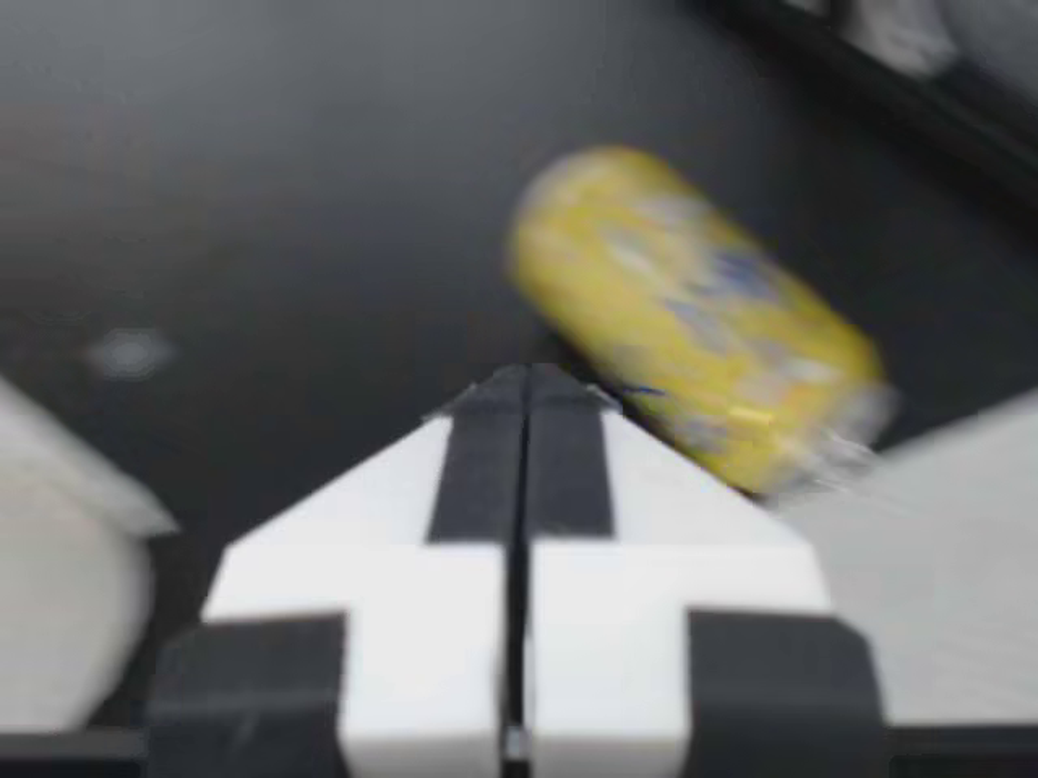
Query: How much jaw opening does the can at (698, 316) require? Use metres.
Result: 0.067m
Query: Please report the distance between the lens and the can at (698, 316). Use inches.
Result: 12.4in
